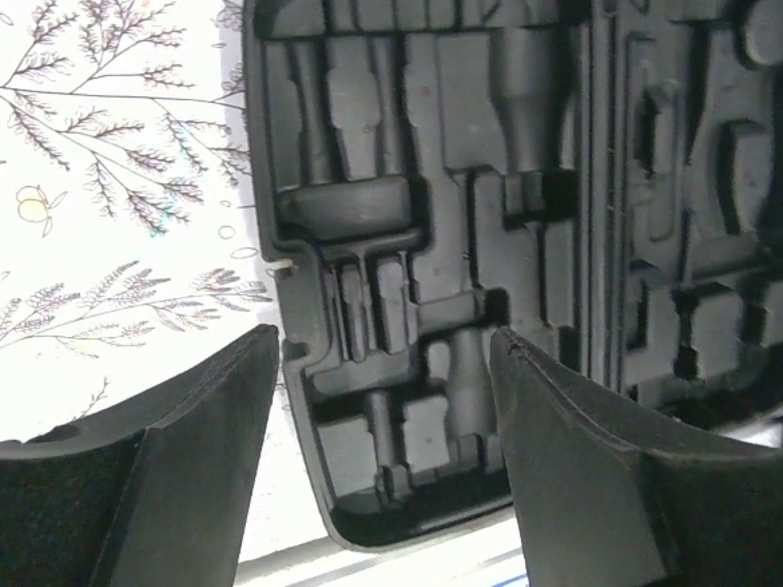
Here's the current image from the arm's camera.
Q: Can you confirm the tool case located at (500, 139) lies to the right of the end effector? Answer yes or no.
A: yes
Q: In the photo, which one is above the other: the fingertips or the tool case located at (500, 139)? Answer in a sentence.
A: The tool case located at (500, 139) appears above the fingertips in the photo.
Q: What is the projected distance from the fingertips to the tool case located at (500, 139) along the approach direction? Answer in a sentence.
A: The along-axis distance from the fingertips to the tool case located at (500, 139) works out to 0.104 m.
